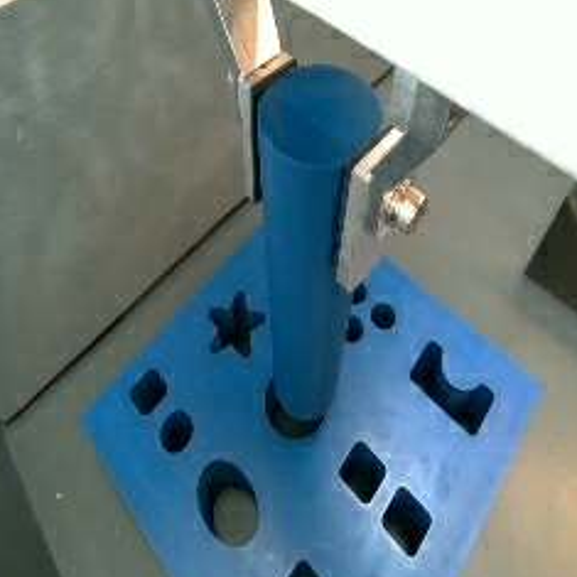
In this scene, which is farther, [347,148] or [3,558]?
[3,558]

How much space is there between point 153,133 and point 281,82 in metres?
0.280

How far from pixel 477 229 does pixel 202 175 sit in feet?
0.940

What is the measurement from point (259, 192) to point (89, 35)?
0.278 metres

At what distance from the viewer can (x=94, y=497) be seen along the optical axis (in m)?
0.288

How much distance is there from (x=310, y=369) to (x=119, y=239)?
253 millimetres

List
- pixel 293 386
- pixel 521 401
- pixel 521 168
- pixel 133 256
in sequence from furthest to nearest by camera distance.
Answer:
pixel 521 168
pixel 133 256
pixel 521 401
pixel 293 386

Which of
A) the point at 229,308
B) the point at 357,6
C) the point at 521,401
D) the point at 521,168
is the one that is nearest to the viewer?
the point at 357,6

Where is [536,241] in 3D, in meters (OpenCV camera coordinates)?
(0.245, -0.035, 0.379)

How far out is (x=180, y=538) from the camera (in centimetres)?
22.7

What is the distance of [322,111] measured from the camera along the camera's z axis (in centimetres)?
12.5

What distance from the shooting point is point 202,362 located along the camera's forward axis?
0.280 m

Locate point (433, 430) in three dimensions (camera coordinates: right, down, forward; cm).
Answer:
(9.4, 7.0, 24.9)

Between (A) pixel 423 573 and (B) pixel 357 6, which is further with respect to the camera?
(A) pixel 423 573

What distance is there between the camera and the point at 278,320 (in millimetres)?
174

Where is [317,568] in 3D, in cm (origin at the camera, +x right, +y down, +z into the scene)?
(1.7, 12.0, 21.7)

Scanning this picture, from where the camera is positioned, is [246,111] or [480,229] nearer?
[246,111]

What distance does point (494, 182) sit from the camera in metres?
0.420

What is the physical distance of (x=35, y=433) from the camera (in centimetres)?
31.3

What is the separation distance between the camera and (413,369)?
27.4cm

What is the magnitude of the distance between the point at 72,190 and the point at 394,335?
28.8 centimetres

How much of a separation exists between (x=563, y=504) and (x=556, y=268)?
0.149m

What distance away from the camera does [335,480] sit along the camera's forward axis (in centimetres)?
23.9
